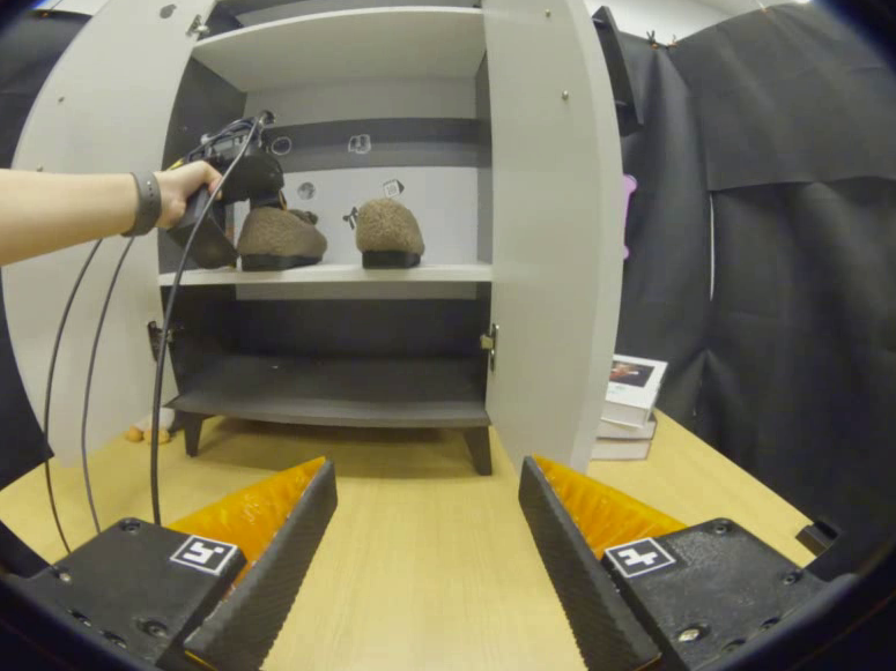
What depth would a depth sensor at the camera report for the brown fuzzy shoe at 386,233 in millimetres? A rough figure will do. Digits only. 383
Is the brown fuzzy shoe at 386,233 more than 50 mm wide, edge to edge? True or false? true
